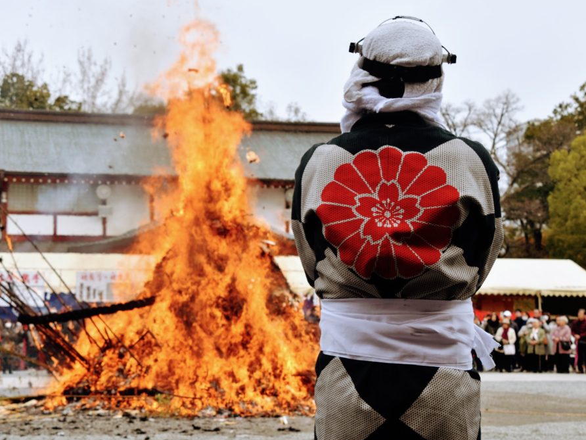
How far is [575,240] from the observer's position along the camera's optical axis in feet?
104

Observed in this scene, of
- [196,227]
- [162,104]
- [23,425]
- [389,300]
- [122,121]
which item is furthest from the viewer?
[122,121]

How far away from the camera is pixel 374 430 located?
8.43 ft

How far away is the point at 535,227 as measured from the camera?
36939 millimetres

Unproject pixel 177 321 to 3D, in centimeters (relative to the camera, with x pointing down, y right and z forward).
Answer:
(110, -126, 907)

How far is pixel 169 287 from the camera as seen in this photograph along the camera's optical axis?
30.2ft

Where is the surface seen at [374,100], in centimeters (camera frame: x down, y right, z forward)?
(-40, 27, 281)

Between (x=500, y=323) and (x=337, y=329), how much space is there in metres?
18.1

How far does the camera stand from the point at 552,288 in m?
22.6

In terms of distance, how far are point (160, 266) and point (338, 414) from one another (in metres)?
7.10

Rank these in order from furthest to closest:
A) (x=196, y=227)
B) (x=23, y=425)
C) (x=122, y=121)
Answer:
(x=122, y=121) > (x=196, y=227) > (x=23, y=425)

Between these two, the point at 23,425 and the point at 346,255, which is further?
the point at 23,425

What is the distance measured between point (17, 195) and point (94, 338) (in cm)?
1796

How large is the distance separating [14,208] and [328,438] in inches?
974

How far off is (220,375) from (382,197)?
21.0 feet

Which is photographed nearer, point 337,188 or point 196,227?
point 337,188

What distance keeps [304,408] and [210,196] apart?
2.56m

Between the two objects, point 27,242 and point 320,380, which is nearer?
point 320,380

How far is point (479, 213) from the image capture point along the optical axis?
2659mm

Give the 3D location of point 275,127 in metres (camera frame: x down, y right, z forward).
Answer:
(-3.66, -0.69, 33.12)

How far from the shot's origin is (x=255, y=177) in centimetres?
2857

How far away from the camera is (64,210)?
26083mm

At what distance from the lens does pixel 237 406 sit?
866 cm
